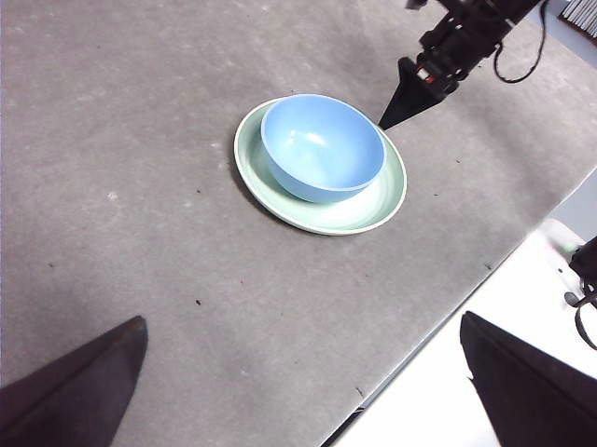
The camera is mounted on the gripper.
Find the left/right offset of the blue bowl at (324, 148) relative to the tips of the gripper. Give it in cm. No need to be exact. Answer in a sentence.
Measured sideways from the fingers, the position of the blue bowl at (324, 148) is 2 centimetres right.
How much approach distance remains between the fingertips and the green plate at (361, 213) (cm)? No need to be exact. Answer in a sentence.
Along the gripper's pointing direction, the green plate at (361, 213) lies ahead of the fingertips by 34 centimetres.
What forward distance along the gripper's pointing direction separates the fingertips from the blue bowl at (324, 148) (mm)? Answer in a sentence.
The blue bowl at (324, 148) lies ahead of the gripper tips, along the gripper axis, by 395 millimetres.
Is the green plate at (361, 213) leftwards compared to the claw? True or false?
False
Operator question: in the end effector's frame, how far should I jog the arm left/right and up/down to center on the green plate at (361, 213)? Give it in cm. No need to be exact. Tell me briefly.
Shift 6 centimetres right and 8 centimetres down.
